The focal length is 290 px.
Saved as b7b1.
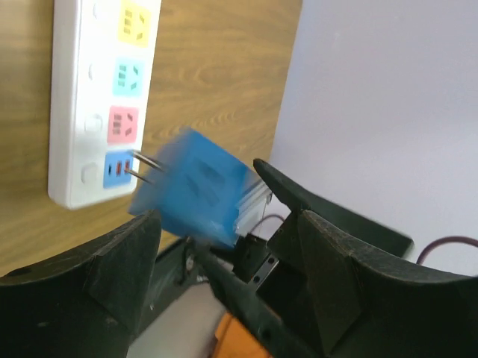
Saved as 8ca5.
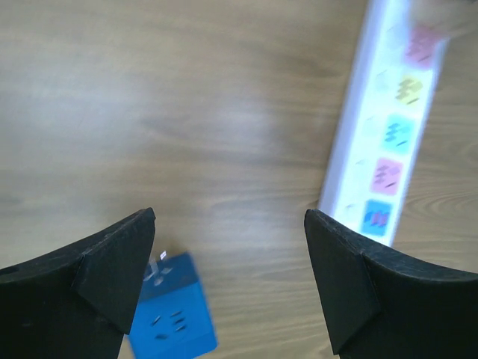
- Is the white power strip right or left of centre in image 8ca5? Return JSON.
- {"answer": "right"}
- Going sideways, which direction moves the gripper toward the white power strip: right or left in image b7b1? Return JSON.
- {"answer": "left"}
